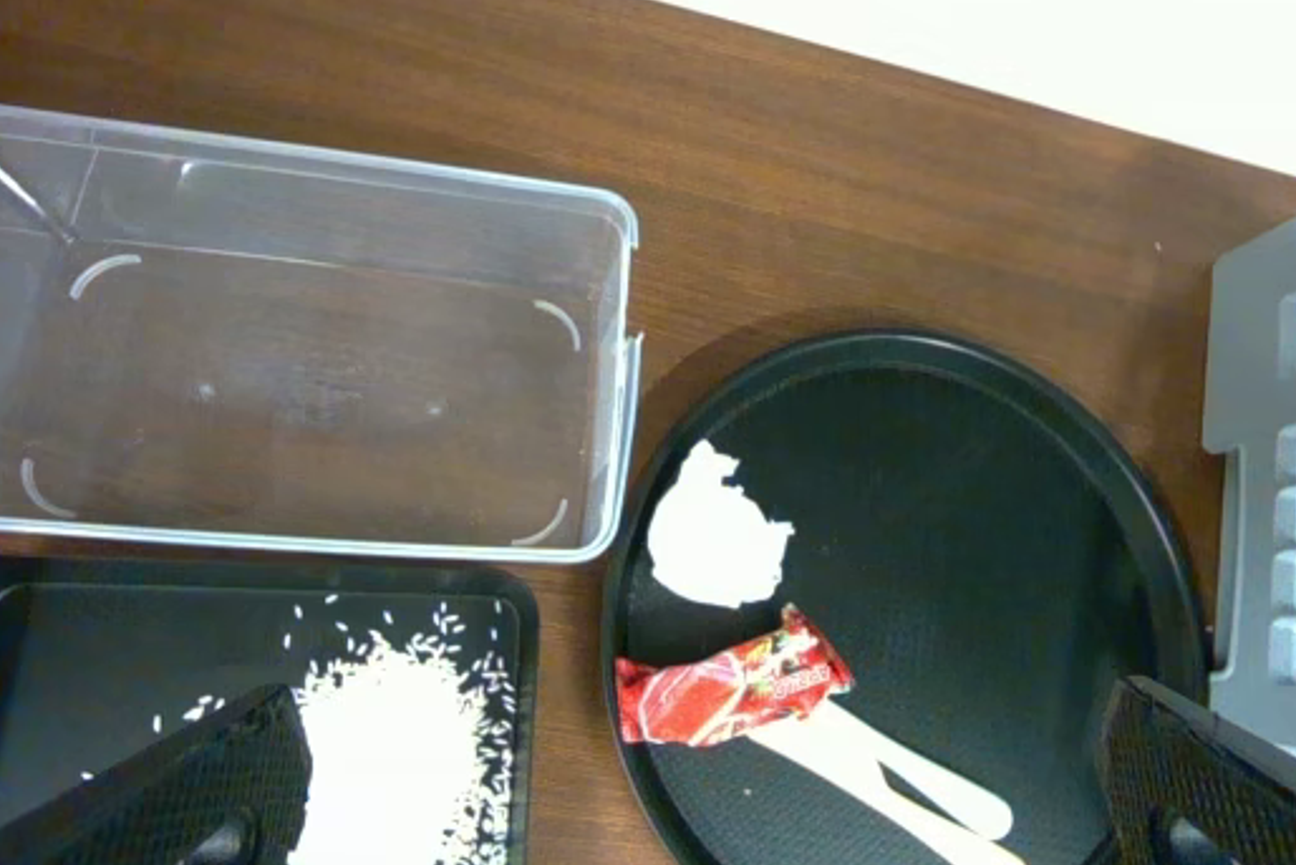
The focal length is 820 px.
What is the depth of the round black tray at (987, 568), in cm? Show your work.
Physical size ≈ 36.1 cm
Edge pixels: (646, 475), (1201, 690)
Apparent size = √((1201 − 646)² + (690 − 475)²) = 595 px
Distance from the camera = focal length × physical size / apparent size = 820 × 36.1 / 595 = 49.8 cm
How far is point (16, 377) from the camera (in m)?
0.417
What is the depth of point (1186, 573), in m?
0.512
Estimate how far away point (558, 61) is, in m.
0.546
